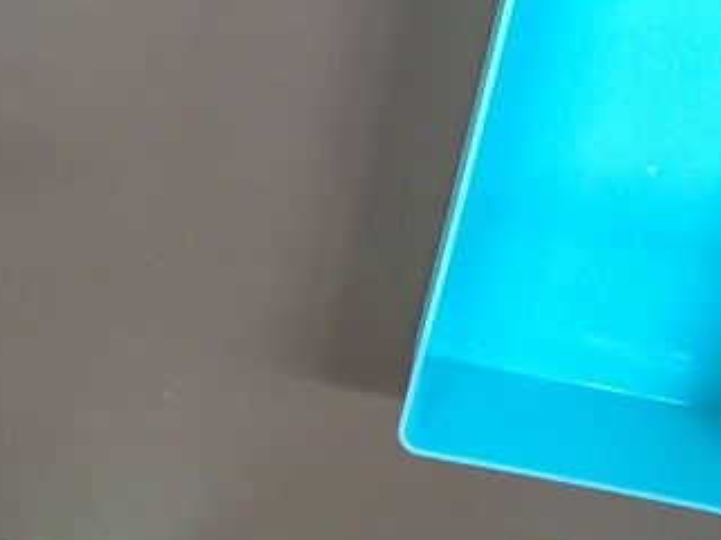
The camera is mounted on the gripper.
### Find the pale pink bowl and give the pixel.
I can't see the pale pink bowl here.

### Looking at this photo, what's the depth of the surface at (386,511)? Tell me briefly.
About 63.6 centimetres.

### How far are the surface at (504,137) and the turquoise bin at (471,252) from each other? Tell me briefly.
Looks like 7.6 centimetres.

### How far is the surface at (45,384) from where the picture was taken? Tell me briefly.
It's roughly 60.9 centimetres from the lens.

